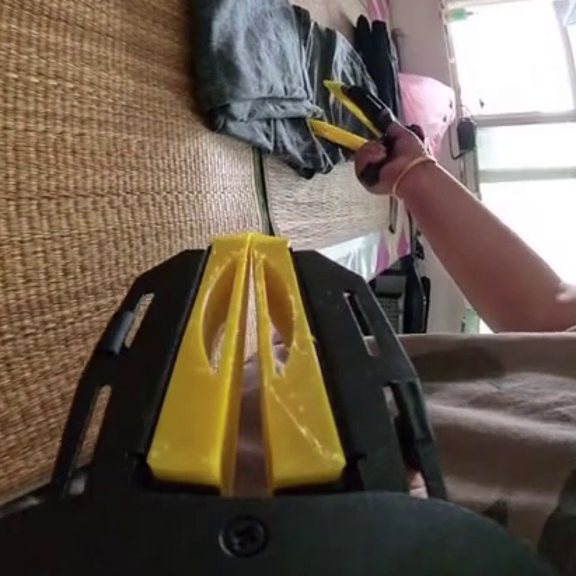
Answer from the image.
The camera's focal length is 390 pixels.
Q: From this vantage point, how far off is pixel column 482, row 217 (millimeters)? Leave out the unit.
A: 419
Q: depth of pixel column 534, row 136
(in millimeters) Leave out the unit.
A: 1540
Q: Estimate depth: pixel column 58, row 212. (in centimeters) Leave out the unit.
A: 22.0
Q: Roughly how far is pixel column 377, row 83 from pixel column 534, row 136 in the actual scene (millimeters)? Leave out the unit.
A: 1156
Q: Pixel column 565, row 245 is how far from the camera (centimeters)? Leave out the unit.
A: 160.8
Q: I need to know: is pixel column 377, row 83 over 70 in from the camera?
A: nope
